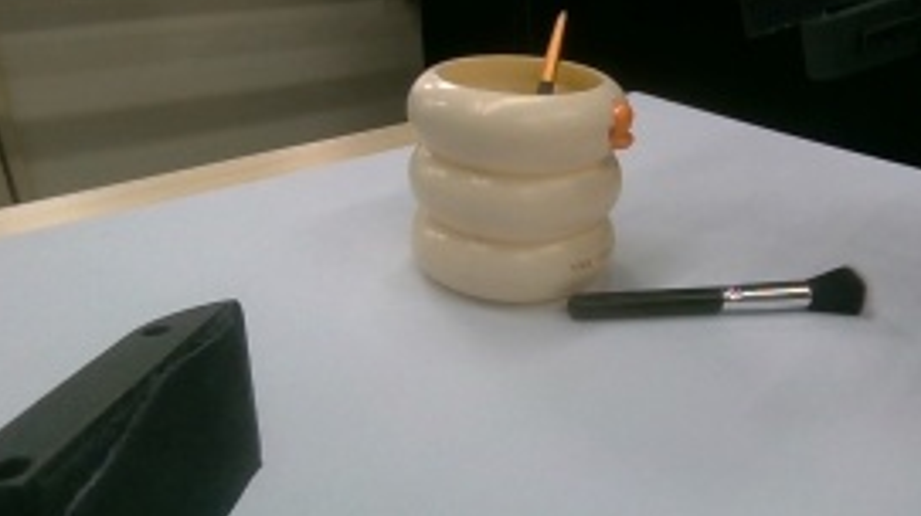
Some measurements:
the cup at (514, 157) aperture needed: 95 mm
